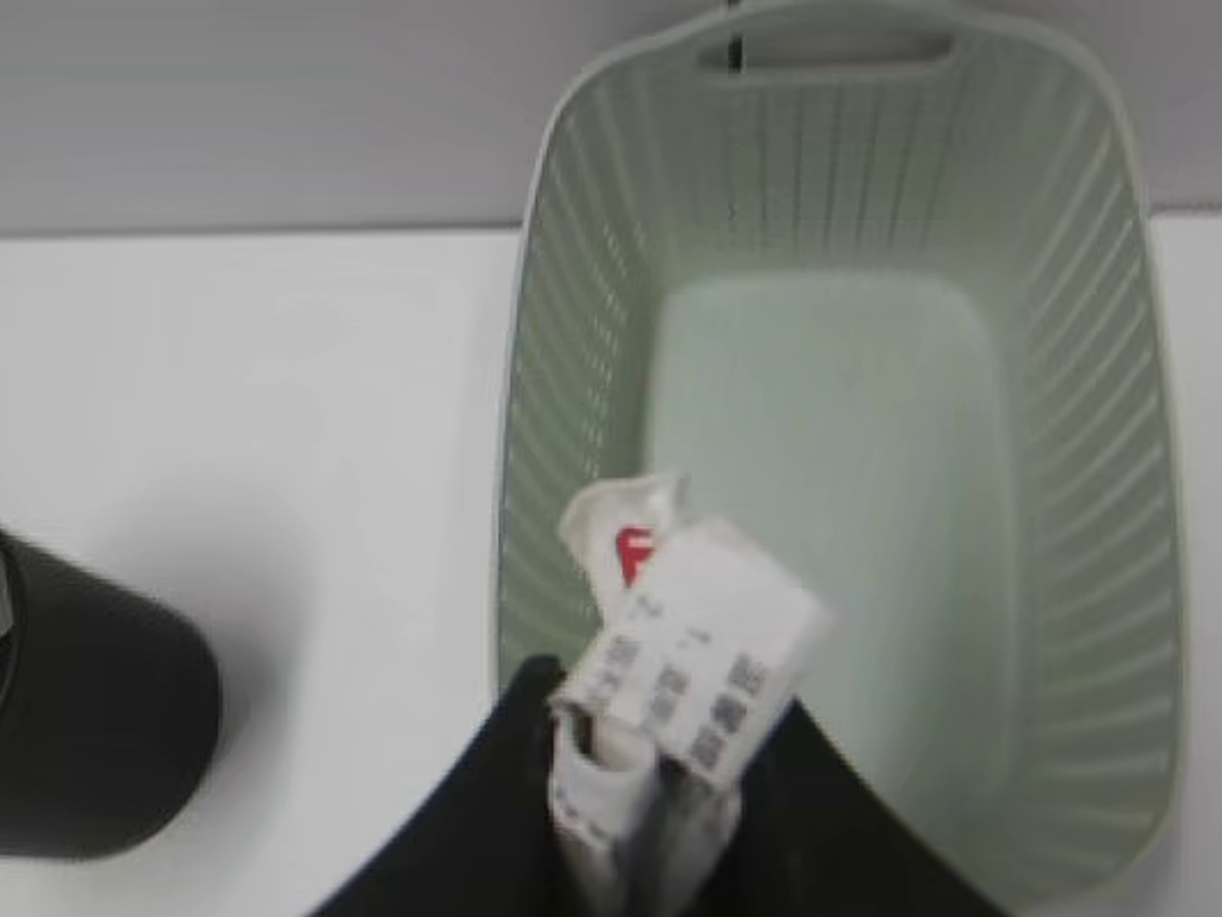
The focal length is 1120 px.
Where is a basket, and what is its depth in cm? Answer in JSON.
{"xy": [841, 276], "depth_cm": 36.2}
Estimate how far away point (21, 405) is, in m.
0.37
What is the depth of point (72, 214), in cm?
38.0
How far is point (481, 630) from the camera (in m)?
0.34
